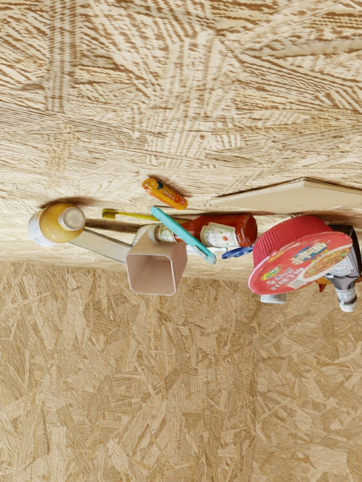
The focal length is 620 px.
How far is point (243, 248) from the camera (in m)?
1.425
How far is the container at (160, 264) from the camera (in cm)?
116.9
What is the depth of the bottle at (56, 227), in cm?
104.7
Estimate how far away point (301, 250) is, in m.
1.026
